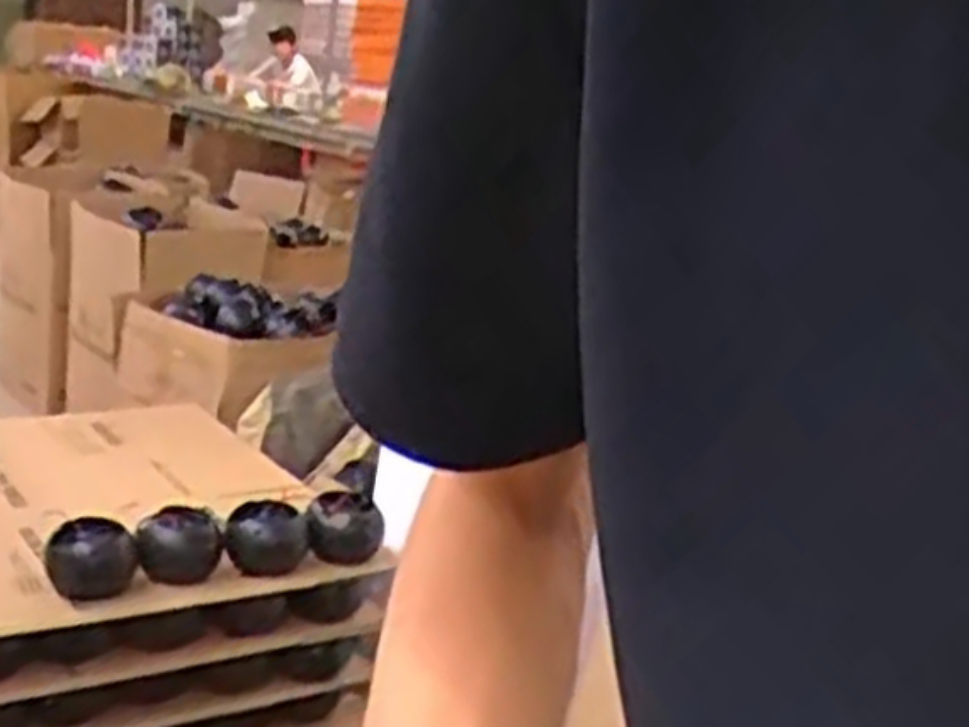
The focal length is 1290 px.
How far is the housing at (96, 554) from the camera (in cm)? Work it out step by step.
Edges: (44, 559), (138, 559)
Real span ≈ 13.3 cm
Apparent span = 138 - 44 = 94 px
Depth = focal length · real span / apparent span = 1290 · 13.3 / 94 = 182.5 cm
